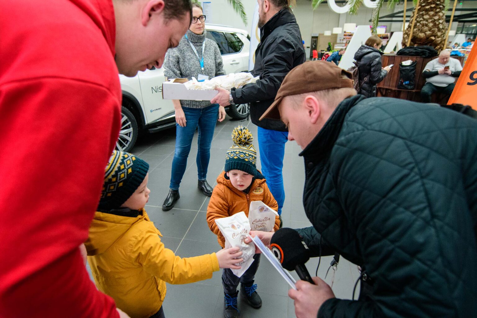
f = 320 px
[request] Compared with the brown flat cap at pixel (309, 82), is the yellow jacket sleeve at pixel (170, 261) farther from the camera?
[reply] yep
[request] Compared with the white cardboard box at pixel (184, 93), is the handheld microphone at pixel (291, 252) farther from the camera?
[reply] nope
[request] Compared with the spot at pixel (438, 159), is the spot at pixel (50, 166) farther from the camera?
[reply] nope
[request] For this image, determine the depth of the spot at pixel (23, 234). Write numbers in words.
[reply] fifty-one centimetres
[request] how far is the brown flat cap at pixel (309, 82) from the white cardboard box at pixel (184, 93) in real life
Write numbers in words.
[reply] one hundred nine centimetres
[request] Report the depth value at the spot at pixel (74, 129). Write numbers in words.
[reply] fifty-three centimetres
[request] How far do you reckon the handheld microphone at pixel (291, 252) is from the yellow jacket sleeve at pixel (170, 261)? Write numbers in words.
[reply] thirty-nine centimetres
